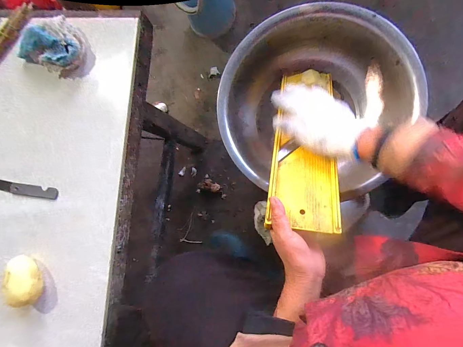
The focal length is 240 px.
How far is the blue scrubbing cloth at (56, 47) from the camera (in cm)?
39.0
